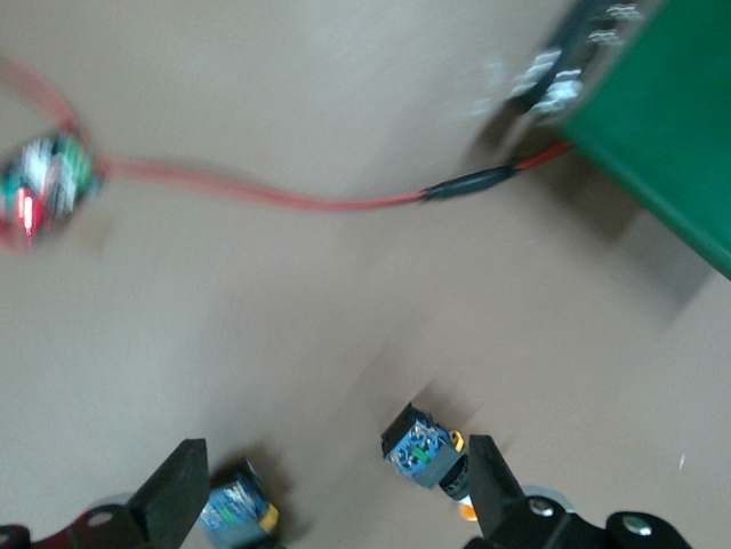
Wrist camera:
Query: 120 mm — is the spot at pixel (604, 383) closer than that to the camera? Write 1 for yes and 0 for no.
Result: 0
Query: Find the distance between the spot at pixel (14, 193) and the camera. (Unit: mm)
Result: 245
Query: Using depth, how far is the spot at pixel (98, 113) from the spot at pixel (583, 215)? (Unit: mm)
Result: 299
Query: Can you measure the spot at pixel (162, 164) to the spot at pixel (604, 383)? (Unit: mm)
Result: 323
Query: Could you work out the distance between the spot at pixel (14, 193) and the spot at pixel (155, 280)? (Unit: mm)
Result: 87
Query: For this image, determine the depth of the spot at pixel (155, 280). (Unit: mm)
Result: 270
